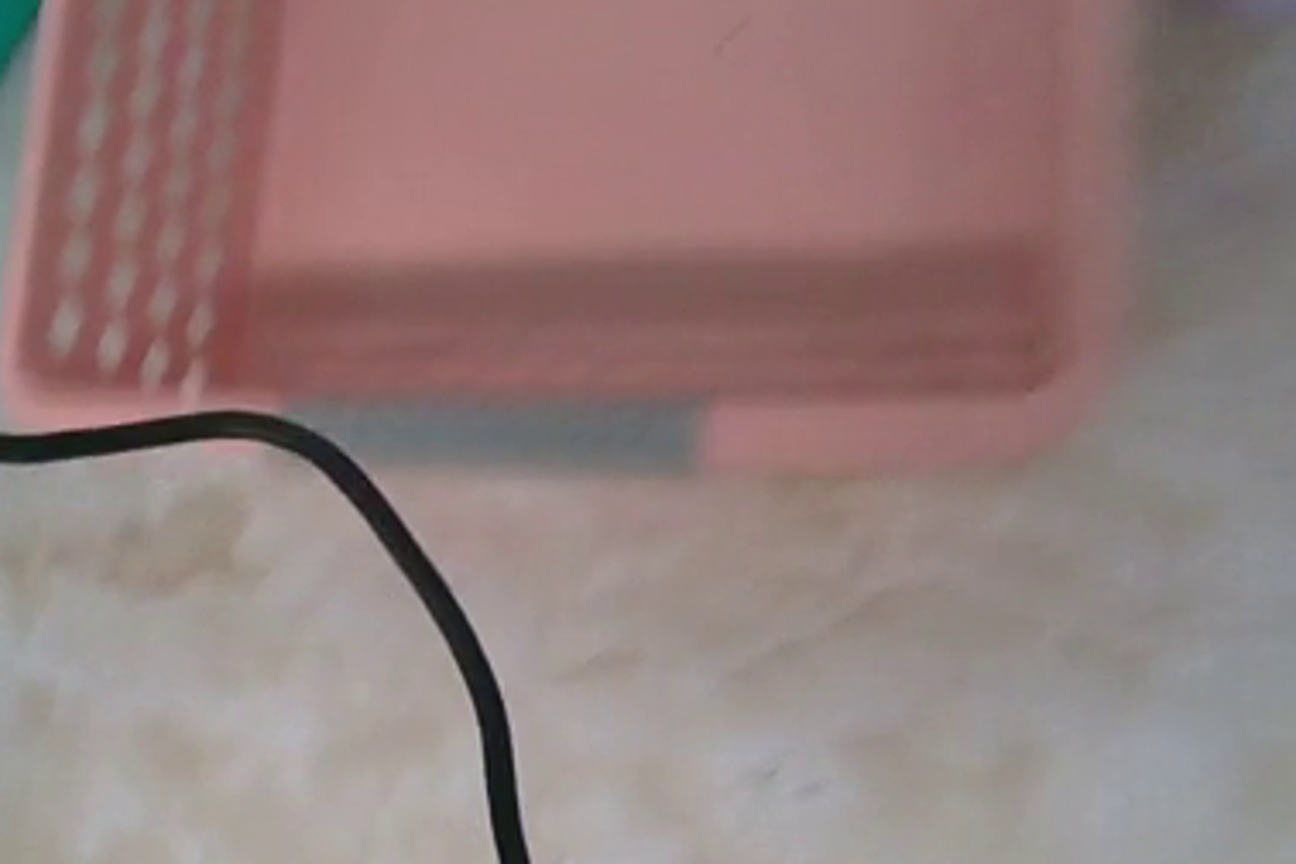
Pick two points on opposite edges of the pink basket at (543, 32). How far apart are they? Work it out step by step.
Physical span ≈ 20.9 cm
Edge pixels: (42, 63), (1122, 63)
Apparent span = 1122 − 42 = 1080 px
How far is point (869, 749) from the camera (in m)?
0.287
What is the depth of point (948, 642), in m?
0.287
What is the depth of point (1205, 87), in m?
0.293
